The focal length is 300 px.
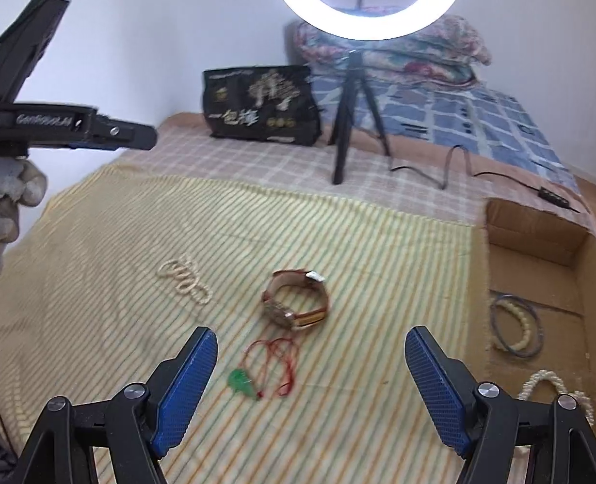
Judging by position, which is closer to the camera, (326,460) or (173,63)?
(326,460)

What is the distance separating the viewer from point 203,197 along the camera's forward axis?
410 millimetres

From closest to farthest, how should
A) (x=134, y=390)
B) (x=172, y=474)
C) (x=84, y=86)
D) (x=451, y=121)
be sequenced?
(x=134, y=390) → (x=172, y=474) → (x=84, y=86) → (x=451, y=121)

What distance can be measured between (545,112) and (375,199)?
1499 mm

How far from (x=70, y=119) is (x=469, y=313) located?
1.106ft

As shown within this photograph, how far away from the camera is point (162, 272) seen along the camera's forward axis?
1.016 feet

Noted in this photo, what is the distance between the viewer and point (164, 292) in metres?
0.289

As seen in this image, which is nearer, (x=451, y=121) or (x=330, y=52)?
(x=451, y=121)

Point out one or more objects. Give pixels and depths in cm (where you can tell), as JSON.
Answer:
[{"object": "pearl strand", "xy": [545, 375]}, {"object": "brown-strap watch", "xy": [296, 304]}, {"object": "dark ring", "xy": [516, 326]}, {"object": "green pendant", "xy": [241, 382], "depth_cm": 21.6}]

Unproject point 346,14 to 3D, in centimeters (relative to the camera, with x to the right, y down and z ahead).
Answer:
(6.1, -30.6, 31.1)

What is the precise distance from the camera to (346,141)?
41.7cm

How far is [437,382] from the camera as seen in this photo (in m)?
0.078

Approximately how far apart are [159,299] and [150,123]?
53.7 centimetres

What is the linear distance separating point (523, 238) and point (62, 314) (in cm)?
55.8

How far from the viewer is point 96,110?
0.124 m

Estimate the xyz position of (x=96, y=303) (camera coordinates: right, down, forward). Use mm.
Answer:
(-230, 68, 279)

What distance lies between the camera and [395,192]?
401 mm

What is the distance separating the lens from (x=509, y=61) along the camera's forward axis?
1004 millimetres
